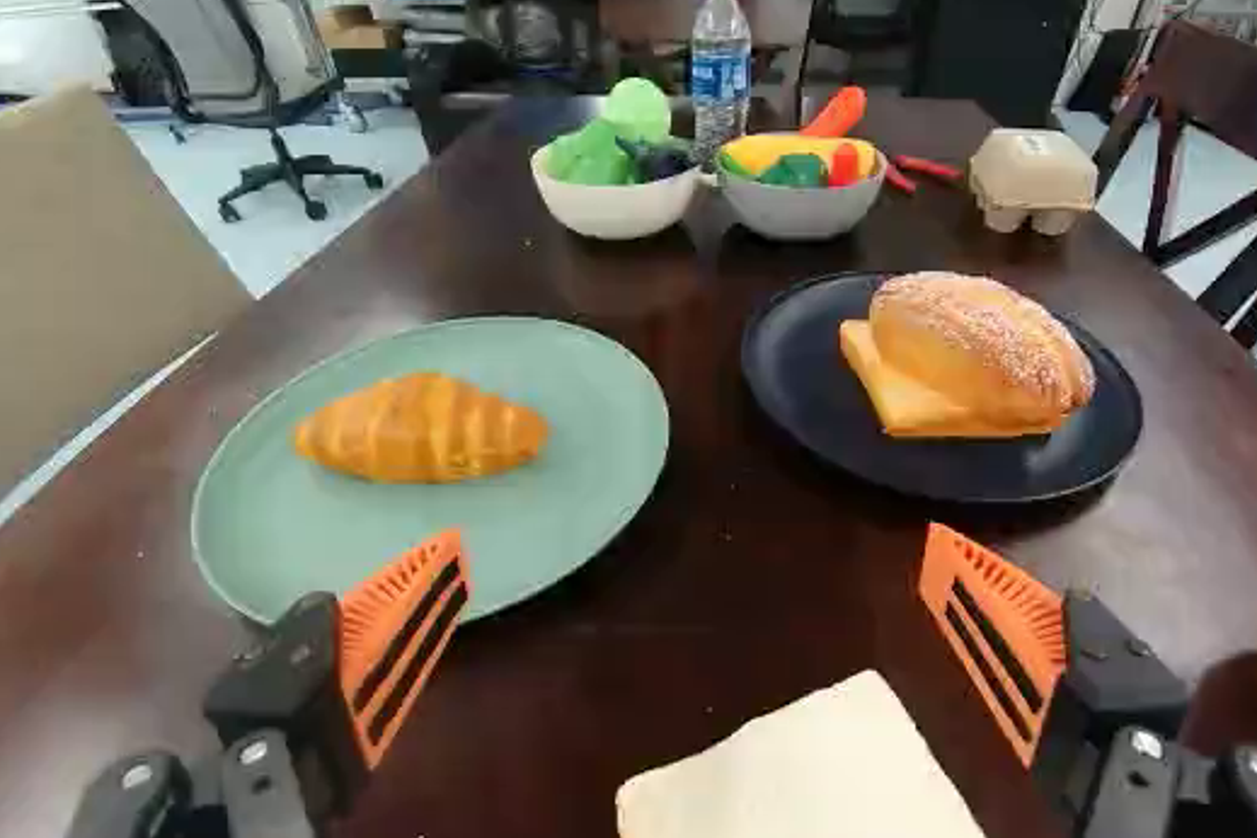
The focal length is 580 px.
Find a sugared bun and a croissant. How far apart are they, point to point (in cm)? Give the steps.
Sugared bun: pixel (967, 335), depth ≈ 32.5 cm
Croissant: pixel (417, 429), depth ≈ 30.8 cm
Difference in the image plane ≈ 30.6 cm
Depth difference = 32.5 - 30.8 = 1.7 cm
Total distance = √(difference in the image plane² + depth difference²) = √(30.6² + 1.7²) = 30.6 cm
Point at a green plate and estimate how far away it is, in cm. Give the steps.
Location: (282, 529)
Edge pixels: (205, 475), (663, 464)
Size in the image = √((663 - 205)² + (475 - 464)²) = 458 px
Actual size ≈ 25.3 cm
Depth = focal length × actual size / size in the image = 580 × 25.3 / 458 = 32.0 cm
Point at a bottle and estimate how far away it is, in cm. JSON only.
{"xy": [718, 49], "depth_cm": 58.8}
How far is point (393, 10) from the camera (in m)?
3.008
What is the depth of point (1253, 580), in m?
0.280
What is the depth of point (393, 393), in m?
0.321
